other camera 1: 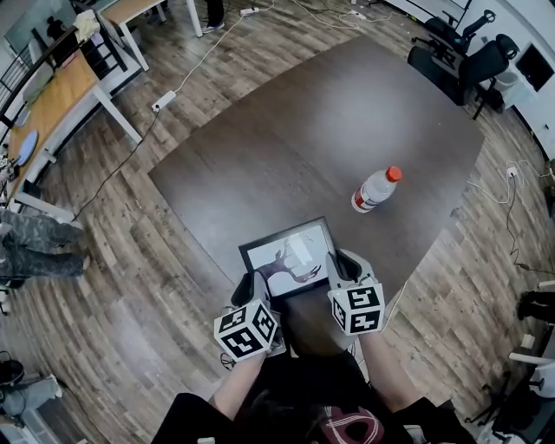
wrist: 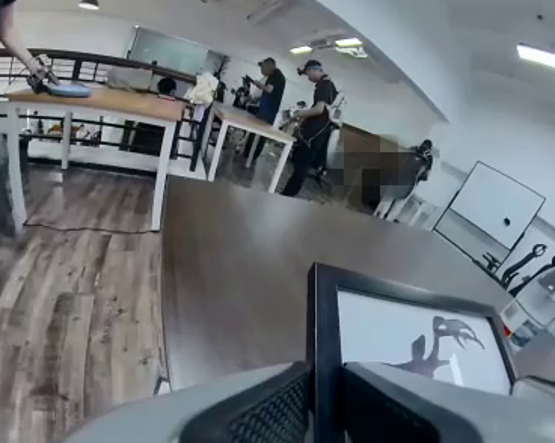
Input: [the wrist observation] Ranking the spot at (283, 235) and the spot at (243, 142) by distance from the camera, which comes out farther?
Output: spot at (243, 142)
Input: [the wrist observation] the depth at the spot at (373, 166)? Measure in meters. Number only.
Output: 4.0
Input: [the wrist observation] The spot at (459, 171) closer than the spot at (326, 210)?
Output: nope
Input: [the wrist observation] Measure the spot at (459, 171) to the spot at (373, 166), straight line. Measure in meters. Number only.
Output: 1.5
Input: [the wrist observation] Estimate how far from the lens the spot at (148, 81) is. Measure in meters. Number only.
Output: 1.6
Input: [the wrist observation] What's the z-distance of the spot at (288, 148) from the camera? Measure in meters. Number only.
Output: 2.5
